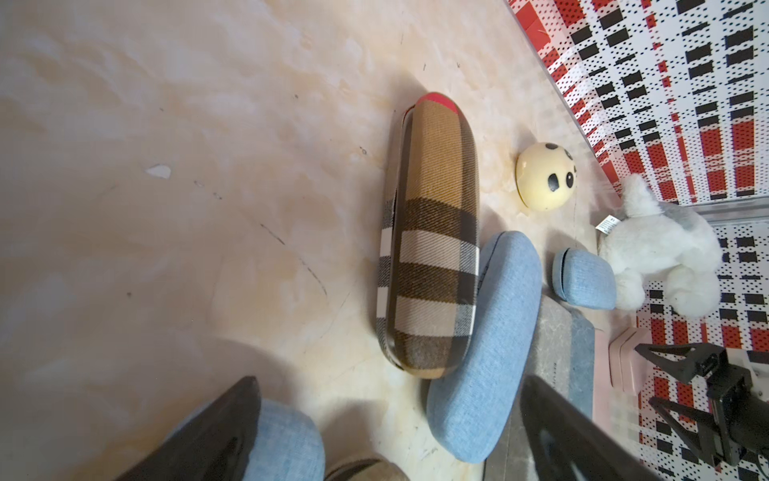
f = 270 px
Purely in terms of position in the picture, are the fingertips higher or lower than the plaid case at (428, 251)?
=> Lower.
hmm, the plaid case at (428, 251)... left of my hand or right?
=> Right.
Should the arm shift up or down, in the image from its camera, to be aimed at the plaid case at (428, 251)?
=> Up.
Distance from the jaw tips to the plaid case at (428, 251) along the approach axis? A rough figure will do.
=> 6 centimetres.
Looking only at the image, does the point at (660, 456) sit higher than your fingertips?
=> No.
